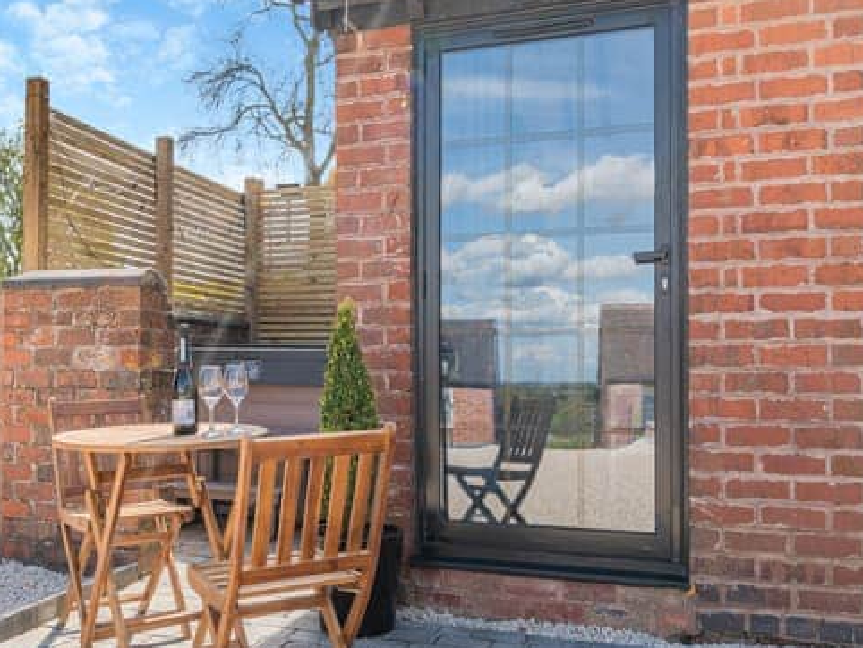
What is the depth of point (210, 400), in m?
3.730
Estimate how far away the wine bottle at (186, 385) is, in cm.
355.1
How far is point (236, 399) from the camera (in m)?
3.828
